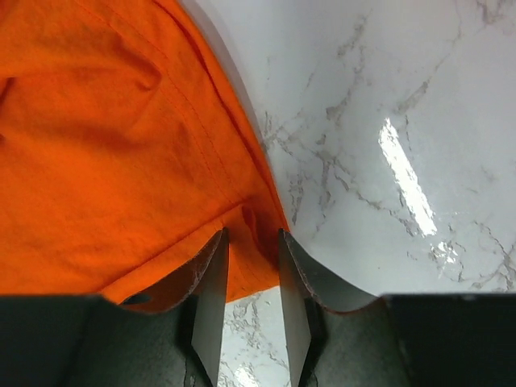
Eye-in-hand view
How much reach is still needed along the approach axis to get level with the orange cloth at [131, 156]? ~3.2 cm.
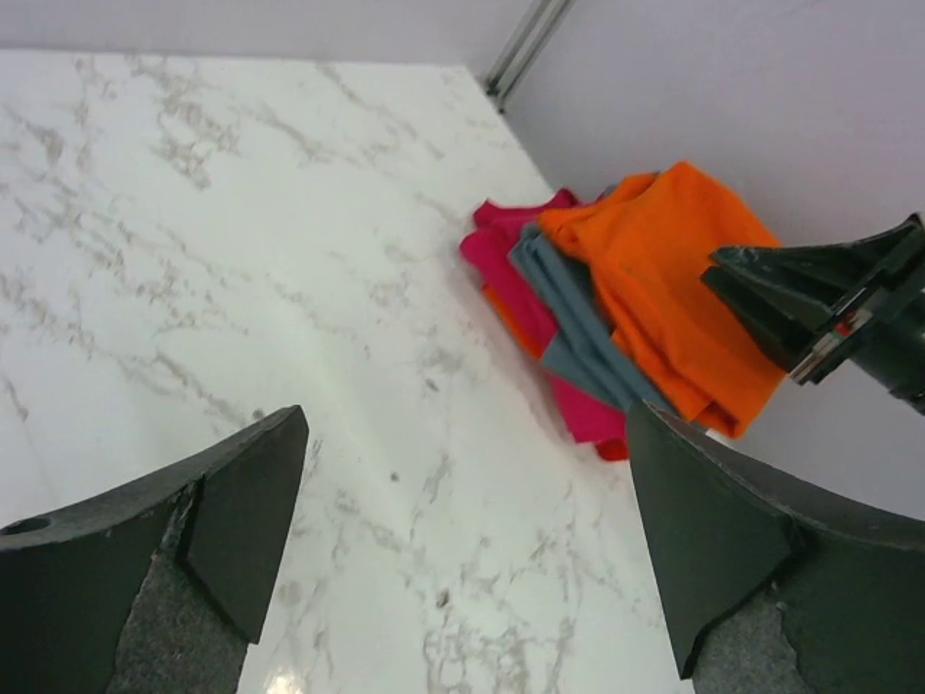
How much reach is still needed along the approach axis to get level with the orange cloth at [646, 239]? ~26.4 cm.
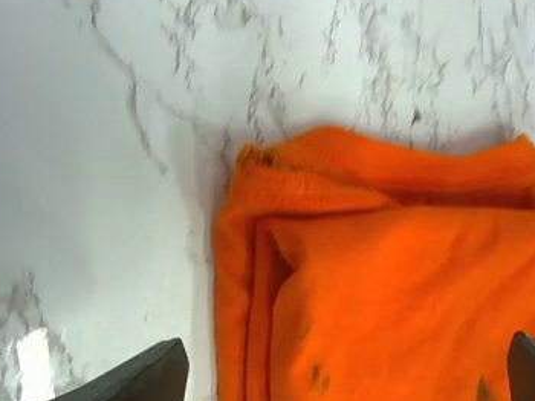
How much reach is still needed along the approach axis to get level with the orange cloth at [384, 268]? ~5.5 cm.
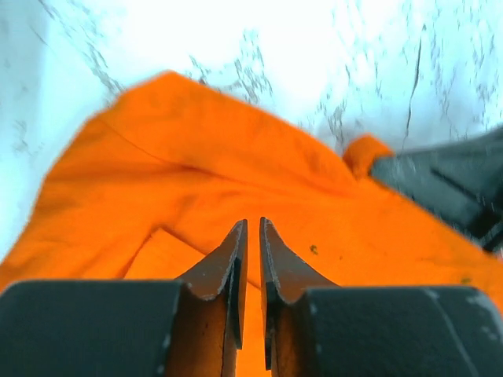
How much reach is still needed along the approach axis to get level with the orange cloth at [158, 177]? ~5.4 cm.
